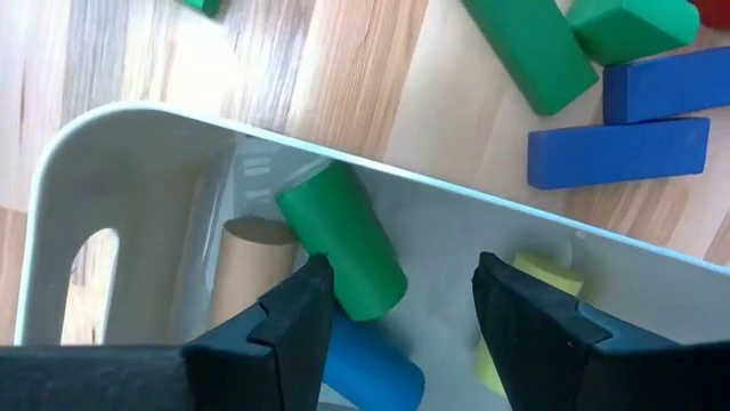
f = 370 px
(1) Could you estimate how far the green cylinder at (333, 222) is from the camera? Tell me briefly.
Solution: Roughly 14.2 centimetres.
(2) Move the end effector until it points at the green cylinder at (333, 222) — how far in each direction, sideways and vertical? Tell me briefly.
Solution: Just 2.4 centimetres to the left and 0.2 centimetres up.
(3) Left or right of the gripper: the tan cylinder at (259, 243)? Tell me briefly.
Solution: Left, judging by the image.
